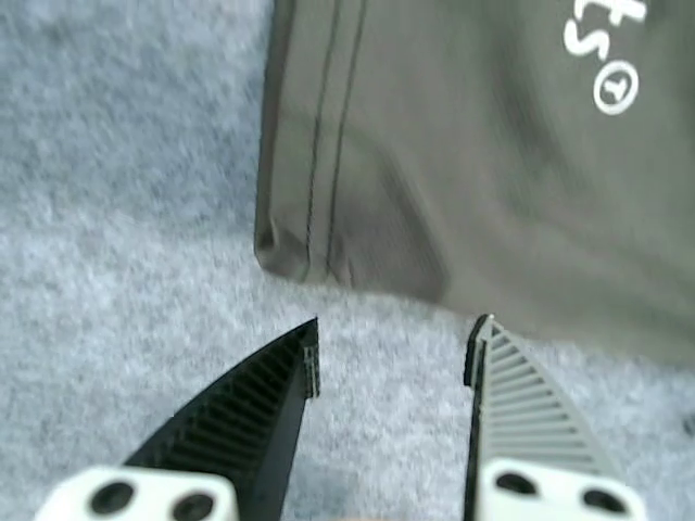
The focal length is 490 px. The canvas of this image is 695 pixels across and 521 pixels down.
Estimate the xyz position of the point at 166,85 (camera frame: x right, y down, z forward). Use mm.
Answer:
(-46, -46, 132)

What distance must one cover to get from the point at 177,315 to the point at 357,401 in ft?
0.224

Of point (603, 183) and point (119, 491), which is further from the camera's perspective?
point (603, 183)

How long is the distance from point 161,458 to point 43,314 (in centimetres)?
10.4

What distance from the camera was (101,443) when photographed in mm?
183

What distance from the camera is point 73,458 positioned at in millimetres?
186

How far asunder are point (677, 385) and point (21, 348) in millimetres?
223

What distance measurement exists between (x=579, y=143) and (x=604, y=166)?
0.011 metres

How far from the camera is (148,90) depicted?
0.435ft

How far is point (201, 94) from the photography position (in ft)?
0.436

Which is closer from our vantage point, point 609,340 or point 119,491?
point 119,491

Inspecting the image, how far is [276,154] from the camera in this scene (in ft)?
0.456

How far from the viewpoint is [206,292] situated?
15.7 centimetres

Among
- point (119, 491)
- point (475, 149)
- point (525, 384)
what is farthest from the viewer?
point (475, 149)

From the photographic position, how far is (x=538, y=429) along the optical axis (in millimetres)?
88

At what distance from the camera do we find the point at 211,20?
0.126 m

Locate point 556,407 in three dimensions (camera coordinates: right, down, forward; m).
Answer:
(0.041, 0.028, 0.093)

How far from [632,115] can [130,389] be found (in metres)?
0.179

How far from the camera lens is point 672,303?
0.517 feet

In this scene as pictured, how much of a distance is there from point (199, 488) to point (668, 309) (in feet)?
0.504

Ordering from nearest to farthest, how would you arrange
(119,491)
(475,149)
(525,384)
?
(119,491) < (525,384) < (475,149)

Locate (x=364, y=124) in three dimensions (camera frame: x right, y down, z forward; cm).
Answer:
(0.7, -3.6, 13.4)

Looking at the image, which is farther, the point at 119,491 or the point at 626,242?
the point at 626,242
